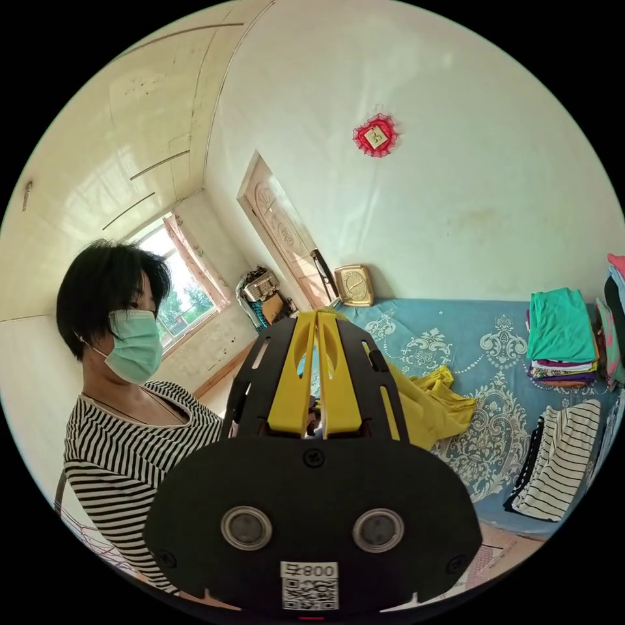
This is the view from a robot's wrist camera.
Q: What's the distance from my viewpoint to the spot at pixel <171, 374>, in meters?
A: Around 3.167 m.
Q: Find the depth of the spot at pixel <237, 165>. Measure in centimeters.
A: Around 183.4 cm.
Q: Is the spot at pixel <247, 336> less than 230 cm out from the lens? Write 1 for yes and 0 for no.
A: 0
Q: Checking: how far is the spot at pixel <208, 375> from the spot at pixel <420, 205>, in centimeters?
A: Best guess: 464.6 cm.
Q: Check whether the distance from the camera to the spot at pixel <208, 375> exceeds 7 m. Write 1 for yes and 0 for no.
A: 0
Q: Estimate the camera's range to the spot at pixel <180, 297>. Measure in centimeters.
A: The depth is 323.5 cm.
